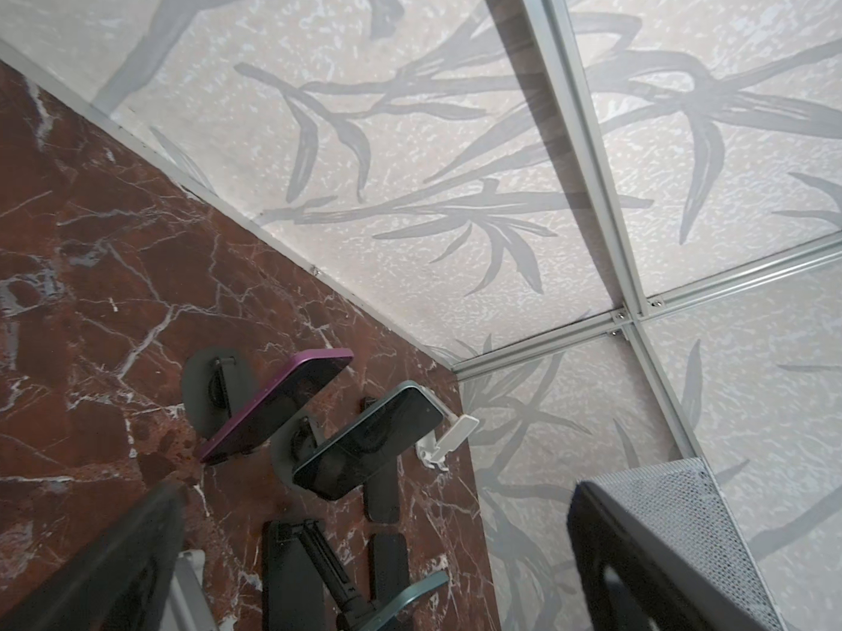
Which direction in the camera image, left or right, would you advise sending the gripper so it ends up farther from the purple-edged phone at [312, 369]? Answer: right
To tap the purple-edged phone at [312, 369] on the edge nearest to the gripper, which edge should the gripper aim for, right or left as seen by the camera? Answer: right
